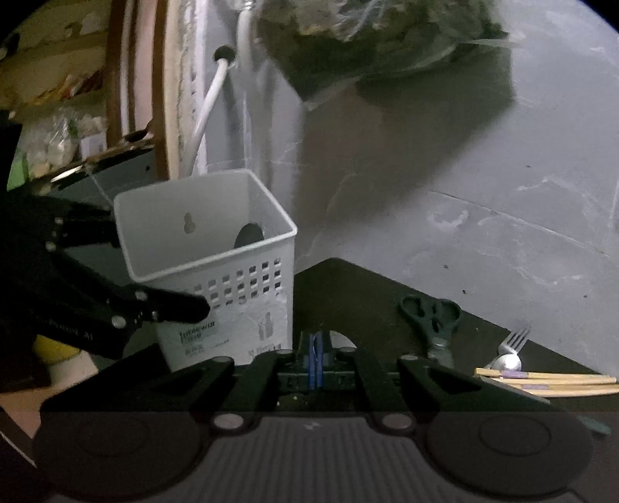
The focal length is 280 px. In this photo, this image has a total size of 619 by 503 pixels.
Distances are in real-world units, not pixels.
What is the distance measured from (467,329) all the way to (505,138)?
0.226m

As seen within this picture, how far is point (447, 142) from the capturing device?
28.2 centimetres

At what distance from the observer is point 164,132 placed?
0.459 m

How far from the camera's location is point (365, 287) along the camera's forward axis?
15.20 inches

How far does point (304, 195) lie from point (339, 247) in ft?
0.347

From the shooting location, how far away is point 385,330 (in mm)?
309

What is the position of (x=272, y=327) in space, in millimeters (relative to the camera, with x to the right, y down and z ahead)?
(-31, 47, 219)

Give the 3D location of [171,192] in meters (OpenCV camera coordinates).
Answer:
(-0.108, -0.057, 0.194)

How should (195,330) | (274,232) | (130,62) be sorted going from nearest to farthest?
(195,330), (274,232), (130,62)

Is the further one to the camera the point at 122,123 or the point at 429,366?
the point at 122,123

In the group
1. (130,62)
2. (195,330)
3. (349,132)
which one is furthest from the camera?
(130,62)

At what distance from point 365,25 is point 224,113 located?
0.383 meters

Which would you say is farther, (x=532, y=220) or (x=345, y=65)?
(x=532, y=220)

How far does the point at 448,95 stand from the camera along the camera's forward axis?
0.840ft

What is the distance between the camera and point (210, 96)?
352mm

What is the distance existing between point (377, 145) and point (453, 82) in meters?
0.135

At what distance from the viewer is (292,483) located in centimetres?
3.8

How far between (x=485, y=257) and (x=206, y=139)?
1.633 ft

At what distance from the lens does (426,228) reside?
34.3 centimetres

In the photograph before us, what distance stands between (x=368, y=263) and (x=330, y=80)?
0.877ft

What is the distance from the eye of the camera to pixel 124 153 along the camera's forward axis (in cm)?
70.0

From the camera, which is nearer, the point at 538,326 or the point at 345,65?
the point at 345,65

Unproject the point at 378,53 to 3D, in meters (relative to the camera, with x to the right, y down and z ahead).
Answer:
(0.056, -0.183, 0.191)
